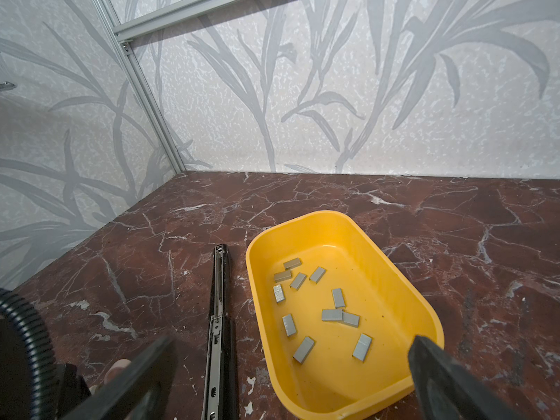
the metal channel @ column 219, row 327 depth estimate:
31 cm
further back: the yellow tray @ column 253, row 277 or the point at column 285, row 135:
the point at column 285, row 135
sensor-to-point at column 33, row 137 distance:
58 cm
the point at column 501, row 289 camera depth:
28 cm
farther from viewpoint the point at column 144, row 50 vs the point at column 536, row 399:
the point at column 144, row 50
